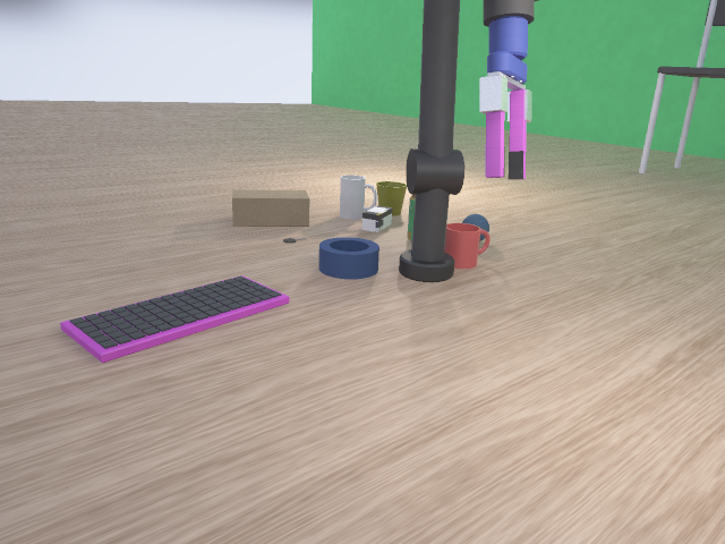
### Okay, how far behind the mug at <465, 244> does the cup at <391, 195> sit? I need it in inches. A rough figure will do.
15

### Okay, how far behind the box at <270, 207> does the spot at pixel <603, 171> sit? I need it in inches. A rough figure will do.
46

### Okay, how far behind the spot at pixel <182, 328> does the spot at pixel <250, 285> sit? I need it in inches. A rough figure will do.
6

